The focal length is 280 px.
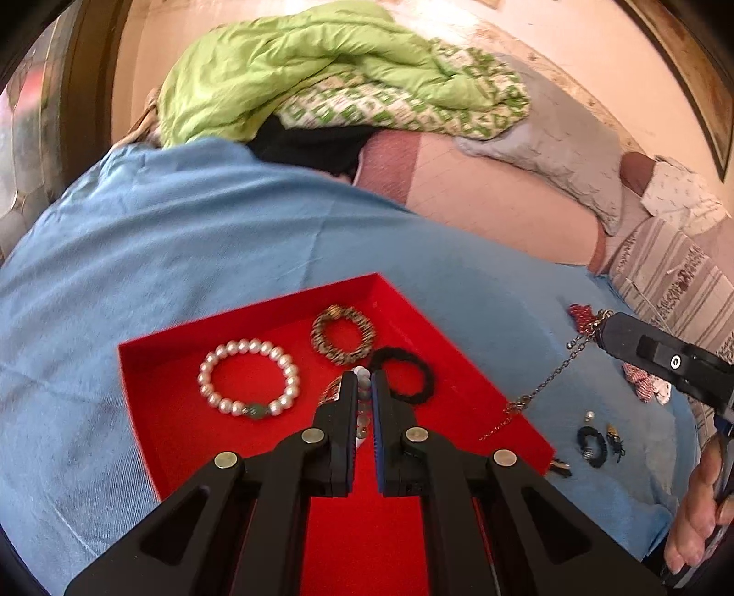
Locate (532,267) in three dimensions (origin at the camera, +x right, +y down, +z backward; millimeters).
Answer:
(370, -88, -541)

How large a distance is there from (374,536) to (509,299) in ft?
1.224

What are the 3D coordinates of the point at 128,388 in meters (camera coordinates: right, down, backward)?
(-0.141, 0.049, -0.119)

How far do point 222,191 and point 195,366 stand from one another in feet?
0.884

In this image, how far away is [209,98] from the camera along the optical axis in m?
0.351

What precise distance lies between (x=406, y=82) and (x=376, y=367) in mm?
554

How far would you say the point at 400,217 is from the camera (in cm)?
48.8

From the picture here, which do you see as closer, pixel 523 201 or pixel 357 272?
pixel 357 272

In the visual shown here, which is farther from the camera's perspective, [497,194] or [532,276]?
[497,194]

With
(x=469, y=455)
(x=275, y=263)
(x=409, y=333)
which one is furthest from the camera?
(x=275, y=263)

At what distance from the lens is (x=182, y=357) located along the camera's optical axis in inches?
6.73

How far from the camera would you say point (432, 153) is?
20.08 inches

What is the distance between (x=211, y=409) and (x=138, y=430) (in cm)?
5.6

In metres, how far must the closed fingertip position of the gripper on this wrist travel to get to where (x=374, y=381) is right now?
0.022

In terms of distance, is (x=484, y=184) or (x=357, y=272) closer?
(x=357, y=272)

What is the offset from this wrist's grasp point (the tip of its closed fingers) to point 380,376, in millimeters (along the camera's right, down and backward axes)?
(6, -6, 18)

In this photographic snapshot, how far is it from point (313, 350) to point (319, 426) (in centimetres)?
13.7

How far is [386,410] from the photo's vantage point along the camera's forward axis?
0.091 metres

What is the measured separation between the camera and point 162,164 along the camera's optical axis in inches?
13.85

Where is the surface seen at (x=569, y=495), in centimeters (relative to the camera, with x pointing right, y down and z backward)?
(19.3, 17.8, -16.6)

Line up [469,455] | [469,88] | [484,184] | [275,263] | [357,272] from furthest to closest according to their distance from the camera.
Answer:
[484,184]
[469,88]
[357,272]
[275,263]
[469,455]

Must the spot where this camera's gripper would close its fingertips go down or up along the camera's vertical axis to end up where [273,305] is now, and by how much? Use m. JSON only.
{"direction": "up", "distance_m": 0.036}

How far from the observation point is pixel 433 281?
36.2cm

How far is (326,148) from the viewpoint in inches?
20.34

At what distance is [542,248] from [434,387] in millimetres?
613

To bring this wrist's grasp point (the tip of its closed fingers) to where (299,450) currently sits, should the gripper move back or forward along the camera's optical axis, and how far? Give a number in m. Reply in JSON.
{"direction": "back", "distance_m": 0.059}

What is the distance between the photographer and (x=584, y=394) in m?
0.283
